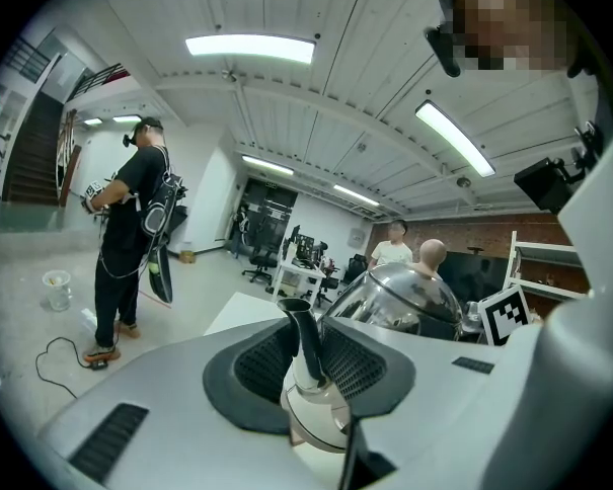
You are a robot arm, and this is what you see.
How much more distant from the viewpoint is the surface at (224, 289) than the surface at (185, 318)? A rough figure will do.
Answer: 3 feet.
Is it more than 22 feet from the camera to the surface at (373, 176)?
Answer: No.
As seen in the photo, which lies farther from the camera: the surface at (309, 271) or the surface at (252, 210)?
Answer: The surface at (252, 210).
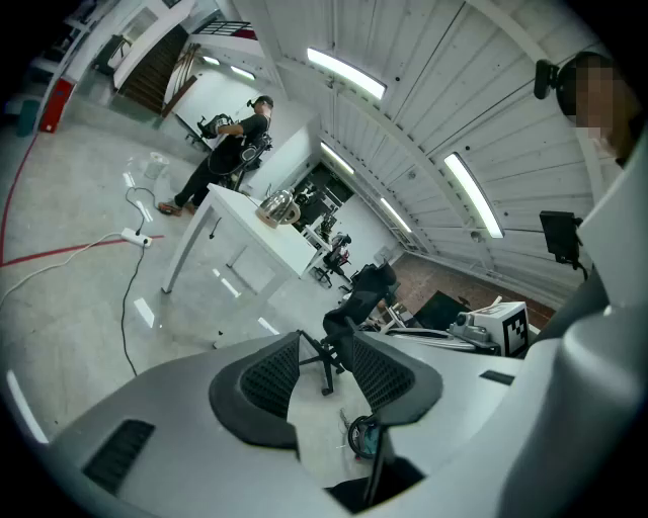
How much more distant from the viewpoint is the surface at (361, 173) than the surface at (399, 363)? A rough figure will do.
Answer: 12 feet.
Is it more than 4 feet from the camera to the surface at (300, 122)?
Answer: Yes.
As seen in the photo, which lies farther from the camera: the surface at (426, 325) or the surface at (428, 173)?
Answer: The surface at (426, 325).
